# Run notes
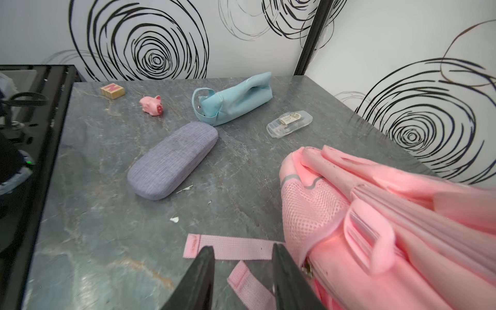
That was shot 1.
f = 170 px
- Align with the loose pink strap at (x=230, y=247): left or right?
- left
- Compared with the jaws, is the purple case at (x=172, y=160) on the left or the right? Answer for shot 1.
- left
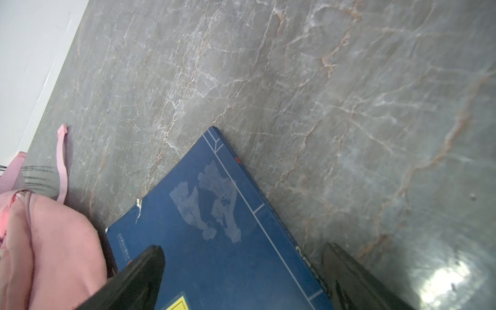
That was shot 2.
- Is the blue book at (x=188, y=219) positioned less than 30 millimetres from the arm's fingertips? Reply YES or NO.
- NO
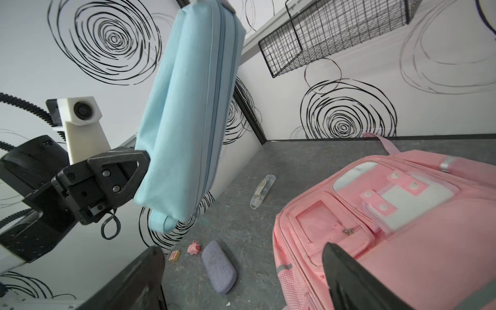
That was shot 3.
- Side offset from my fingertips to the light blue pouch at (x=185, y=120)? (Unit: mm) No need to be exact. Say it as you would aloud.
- left by fifty-four millimetres
